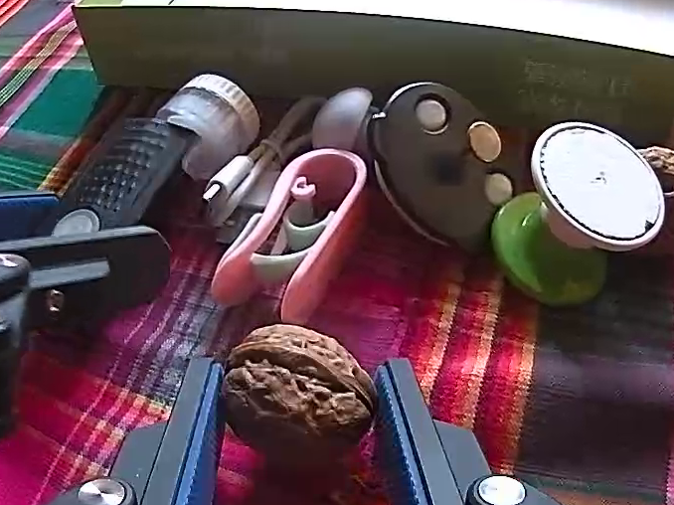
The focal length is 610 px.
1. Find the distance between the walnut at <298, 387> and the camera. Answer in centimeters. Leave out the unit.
10.7
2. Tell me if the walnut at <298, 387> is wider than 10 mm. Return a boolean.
true
